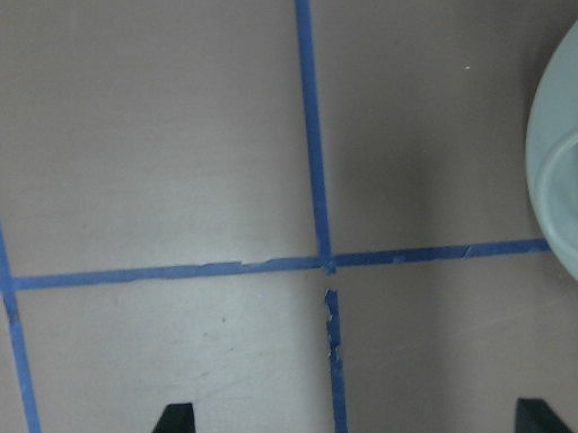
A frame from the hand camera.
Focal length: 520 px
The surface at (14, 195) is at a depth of 38.4 cm.
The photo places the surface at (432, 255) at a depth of 37.8 cm.
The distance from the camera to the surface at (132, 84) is 36.8 cm.
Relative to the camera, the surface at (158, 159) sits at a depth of 37.6 cm.
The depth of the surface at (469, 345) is 38.8 cm.
